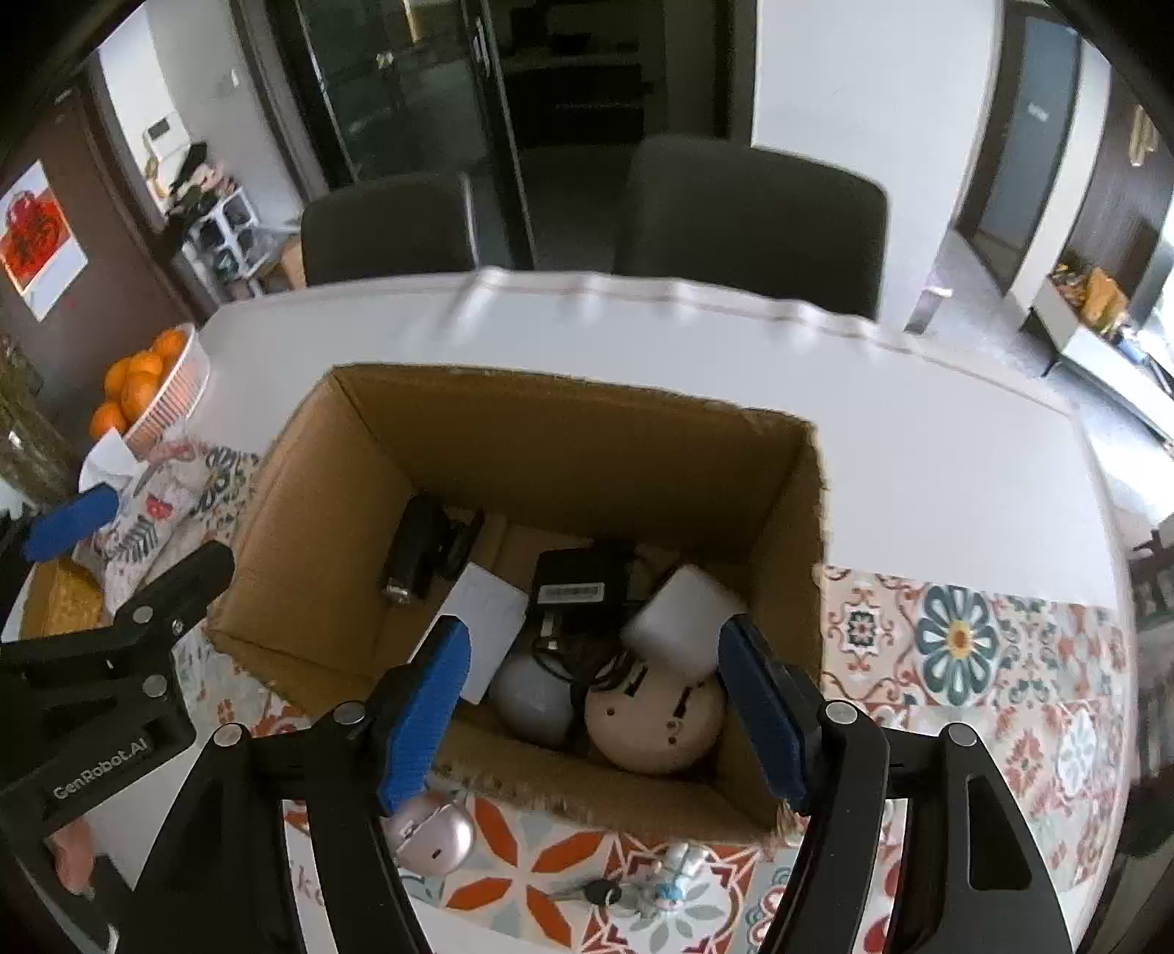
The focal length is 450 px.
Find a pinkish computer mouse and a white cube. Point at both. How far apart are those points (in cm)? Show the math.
Pinkish computer mouse: at (434, 837), depth ≈ 19.7 cm
White cube: at (679, 621), depth ≈ 21.0 cm
Difference in the image plane ≈ 19.1 cm
Depth difference = 21.0 - 19.7 = 1.3 cm
Distance = √(difference in the image plane² + depth difference²) = √(19.1² + 1.3²) = 19.1 cm
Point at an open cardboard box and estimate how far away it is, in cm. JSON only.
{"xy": [309, 558], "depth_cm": 20.8}
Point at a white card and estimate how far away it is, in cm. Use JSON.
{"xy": [485, 613], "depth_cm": 26.1}
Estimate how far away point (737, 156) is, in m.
0.45
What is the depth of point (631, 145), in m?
2.38
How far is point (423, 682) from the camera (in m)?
0.08
